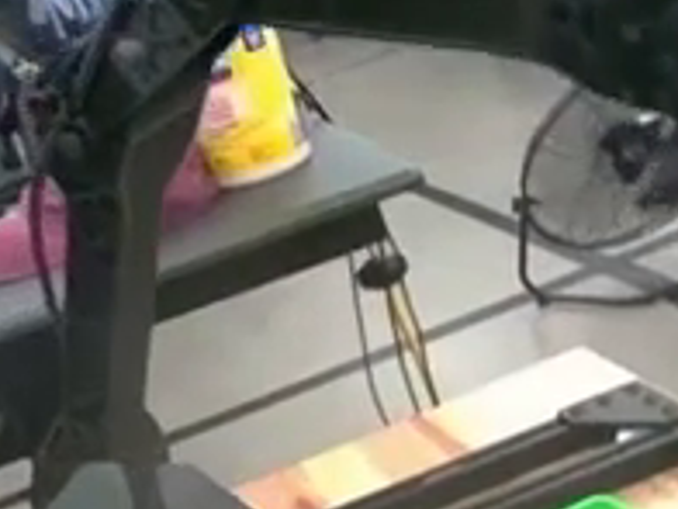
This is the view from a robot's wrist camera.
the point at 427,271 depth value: 358 cm
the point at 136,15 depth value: 48 cm
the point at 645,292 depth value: 304 cm
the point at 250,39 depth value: 108 cm
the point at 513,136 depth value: 454 cm
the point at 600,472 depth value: 77 cm
